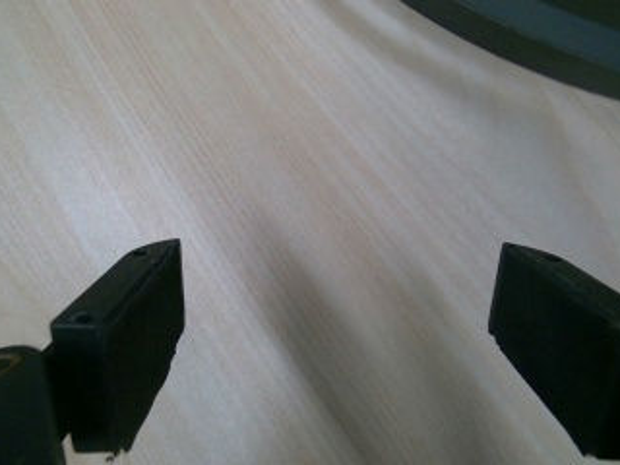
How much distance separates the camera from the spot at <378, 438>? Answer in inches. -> 5.0
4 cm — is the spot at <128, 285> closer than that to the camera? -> no
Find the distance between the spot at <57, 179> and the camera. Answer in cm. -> 14.4
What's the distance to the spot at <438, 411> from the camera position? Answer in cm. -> 12.7
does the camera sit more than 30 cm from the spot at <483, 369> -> no
